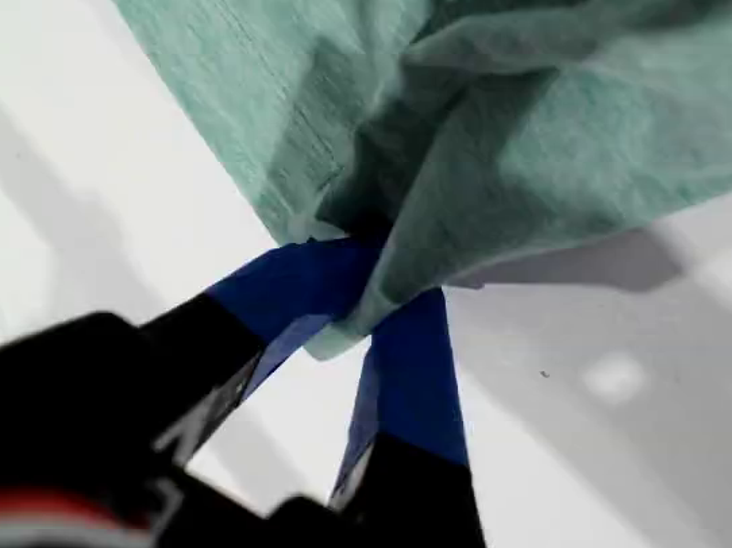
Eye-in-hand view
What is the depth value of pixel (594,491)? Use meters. around 0.159 meters
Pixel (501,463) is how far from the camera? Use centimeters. around 17.0 centimeters
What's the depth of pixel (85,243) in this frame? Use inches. around 8.8 inches
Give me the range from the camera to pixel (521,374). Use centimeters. around 15.5 centimeters
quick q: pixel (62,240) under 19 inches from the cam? yes
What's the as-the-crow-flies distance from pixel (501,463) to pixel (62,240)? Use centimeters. around 16.2 centimeters
